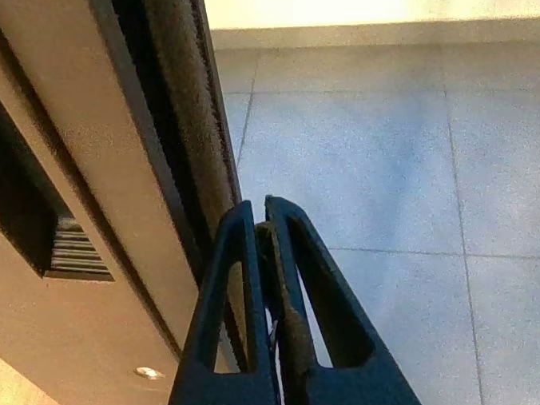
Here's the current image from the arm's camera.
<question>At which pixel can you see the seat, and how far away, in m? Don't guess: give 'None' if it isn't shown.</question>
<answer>None</answer>
<question>Find the grey tiled balcony floor and give the pixel. Don't guess: give 'None' if it isn't shown.</question>
<answer><503, 183></answer>
<question>Next: depth of the surface at <535, 92> minus depth of the surface at <392, 257>.</question>
<answer>~0.25 metres</answer>
